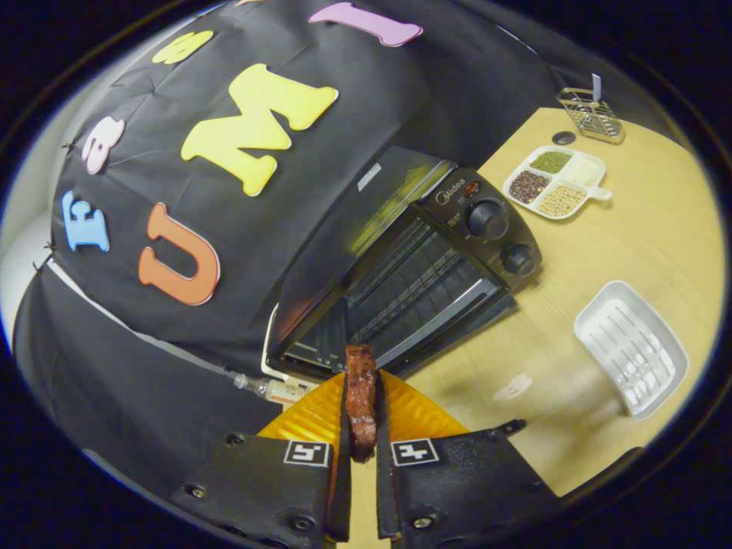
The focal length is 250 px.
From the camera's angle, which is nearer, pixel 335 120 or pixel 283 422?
pixel 283 422

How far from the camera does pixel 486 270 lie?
23.9cm

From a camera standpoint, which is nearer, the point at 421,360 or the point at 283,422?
the point at 283,422

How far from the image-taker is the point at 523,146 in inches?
14.70

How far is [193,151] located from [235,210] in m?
0.243

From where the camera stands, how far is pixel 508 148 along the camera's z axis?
413 mm

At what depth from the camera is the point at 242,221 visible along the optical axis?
545 millimetres

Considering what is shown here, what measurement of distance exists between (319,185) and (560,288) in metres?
0.524

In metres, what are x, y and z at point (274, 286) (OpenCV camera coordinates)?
(-0.250, 0.036, 0.635)

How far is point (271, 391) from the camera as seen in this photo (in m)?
0.456

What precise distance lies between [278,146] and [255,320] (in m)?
0.558

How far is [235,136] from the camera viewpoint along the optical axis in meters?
0.435

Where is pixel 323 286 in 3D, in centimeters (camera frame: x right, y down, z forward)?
(-4.2, 1.3, 24.3)

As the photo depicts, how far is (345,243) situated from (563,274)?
27.0 cm

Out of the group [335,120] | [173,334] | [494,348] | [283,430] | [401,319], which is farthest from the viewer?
[173,334]

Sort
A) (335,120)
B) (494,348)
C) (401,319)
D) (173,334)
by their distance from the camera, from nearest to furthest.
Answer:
(494,348)
(401,319)
(335,120)
(173,334)

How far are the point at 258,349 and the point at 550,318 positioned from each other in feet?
2.605

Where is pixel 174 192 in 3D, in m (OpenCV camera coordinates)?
(-0.512, -0.257, 0.468)

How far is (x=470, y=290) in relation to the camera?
283 mm

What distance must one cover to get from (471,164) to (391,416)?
643 mm

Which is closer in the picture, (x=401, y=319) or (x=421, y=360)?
(x=421, y=360)

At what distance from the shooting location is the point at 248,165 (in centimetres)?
48.2

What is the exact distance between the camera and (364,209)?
0.273 meters
